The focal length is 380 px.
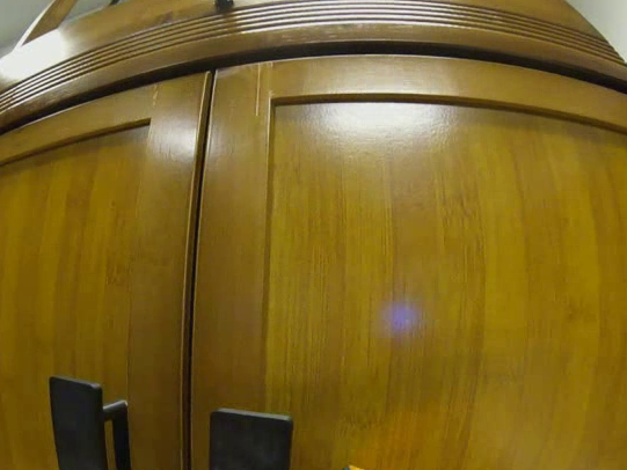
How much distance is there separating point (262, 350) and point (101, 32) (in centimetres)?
31.5

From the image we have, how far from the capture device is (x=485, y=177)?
0.545 feet

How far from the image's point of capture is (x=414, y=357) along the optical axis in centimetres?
15.0

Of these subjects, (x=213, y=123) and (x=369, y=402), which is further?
(x=213, y=123)

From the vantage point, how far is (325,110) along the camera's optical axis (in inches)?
7.33

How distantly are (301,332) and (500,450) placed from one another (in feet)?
0.387

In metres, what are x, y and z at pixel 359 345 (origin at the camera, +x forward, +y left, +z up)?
(0.154, -0.021, -0.053)

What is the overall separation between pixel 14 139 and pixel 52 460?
279 mm

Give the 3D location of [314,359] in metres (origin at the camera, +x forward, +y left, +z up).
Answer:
(0.155, -0.002, -0.062)

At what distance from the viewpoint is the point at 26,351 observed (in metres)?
0.177

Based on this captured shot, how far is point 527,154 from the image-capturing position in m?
0.166

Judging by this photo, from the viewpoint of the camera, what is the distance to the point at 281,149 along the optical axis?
0.603ft

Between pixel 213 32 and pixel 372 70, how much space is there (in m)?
0.111

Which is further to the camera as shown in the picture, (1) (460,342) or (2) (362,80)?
(2) (362,80)

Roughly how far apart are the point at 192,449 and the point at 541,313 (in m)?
0.186

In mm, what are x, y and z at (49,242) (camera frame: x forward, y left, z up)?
(193, 166, 2)

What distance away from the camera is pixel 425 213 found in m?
0.166

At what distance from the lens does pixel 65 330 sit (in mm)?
178

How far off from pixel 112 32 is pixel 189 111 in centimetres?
15.2

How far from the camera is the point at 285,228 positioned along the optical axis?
0.569 ft

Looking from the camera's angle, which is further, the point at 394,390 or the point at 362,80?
the point at 362,80
